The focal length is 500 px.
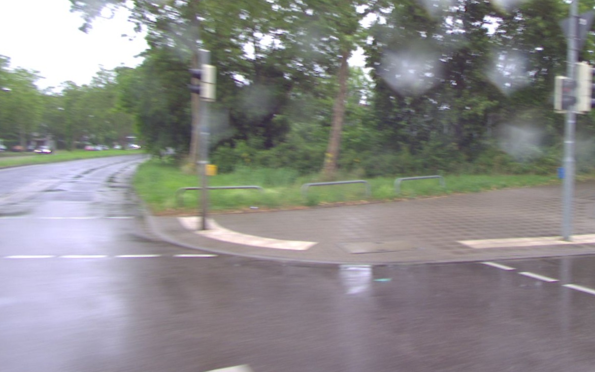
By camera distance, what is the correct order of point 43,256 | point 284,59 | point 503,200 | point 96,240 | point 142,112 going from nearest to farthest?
point 43,256, point 96,240, point 503,200, point 284,59, point 142,112

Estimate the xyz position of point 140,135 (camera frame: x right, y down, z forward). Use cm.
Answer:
(-1093, -343, 3671)

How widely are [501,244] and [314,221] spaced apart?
148 inches

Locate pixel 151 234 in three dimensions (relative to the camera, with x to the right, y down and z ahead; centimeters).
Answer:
(-253, 81, 921)

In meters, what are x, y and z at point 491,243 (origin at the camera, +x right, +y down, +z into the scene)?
(3.25, 0.93, 8.20)

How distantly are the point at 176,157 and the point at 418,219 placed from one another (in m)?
27.2

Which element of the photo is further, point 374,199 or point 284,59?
point 284,59

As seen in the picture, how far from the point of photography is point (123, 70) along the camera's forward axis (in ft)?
118

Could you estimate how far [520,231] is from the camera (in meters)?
9.32

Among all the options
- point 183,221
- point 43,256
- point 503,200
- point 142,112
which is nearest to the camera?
point 43,256

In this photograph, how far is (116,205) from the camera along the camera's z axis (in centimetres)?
1344

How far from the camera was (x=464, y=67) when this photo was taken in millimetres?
20074

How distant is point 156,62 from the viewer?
96.9 ft

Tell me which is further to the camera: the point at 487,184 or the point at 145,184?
the point at 487,184

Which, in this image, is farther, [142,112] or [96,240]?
[142,112]

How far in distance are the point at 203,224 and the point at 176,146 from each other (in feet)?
85.2

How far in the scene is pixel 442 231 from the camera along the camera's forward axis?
30.1 feet

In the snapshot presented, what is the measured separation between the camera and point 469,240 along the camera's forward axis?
8479 millimetres

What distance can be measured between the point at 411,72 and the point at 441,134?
3.00 m

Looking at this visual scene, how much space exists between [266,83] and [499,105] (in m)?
14.2

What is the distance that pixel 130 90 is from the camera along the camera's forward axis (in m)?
34.9

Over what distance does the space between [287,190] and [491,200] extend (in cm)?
545

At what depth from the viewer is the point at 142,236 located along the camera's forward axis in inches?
353
